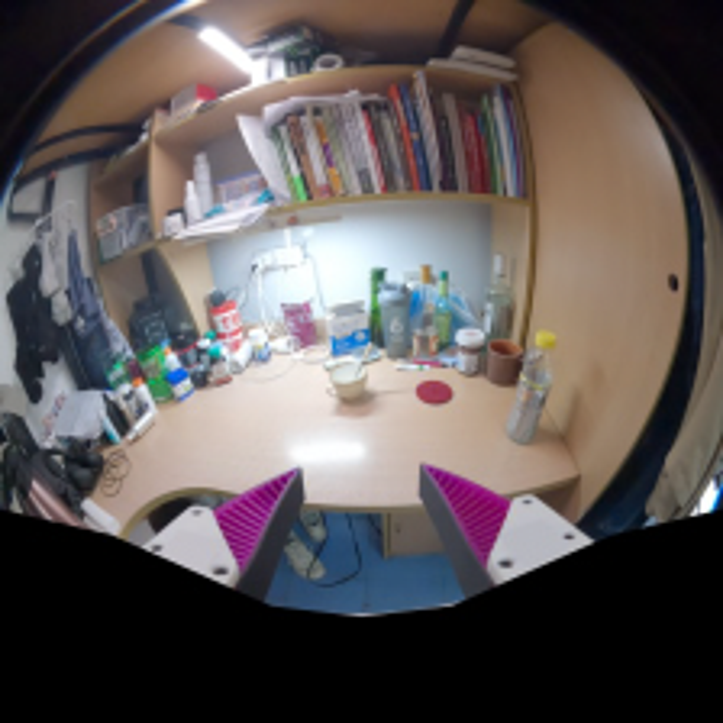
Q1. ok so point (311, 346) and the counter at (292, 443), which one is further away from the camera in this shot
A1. Point (311, 346)

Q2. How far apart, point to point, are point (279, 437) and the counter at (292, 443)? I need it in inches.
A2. Roughly 1.6 inches

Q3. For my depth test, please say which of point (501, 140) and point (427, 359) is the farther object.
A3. Point (427, 359)

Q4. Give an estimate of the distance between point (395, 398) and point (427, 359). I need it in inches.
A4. Roughly 8.0 inches

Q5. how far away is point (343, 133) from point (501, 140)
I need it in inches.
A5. Roughly 15.4 inches

